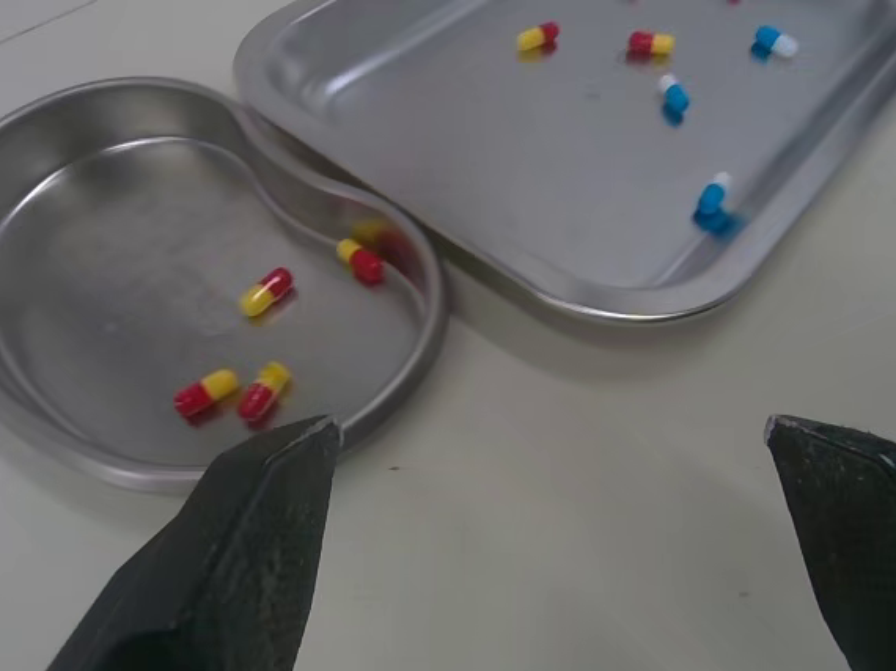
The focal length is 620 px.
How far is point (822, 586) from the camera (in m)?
0.085
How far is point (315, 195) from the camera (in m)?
0.212
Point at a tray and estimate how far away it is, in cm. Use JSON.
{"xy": [602, 231], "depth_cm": 22.6}
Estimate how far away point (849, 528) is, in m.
0.079
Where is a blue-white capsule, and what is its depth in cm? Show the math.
Location: (771, 38)
Endpoints: (757, 31), (796, 51)
Size in pixels = √((796 − 757)² + (51 − 31)²) = 44 px
Actual size ≈ 2.1 cm
Depth = focal length × actual size ÷ size in pixels = 620 × 2.1 ÷ 44 = 29.6 cm
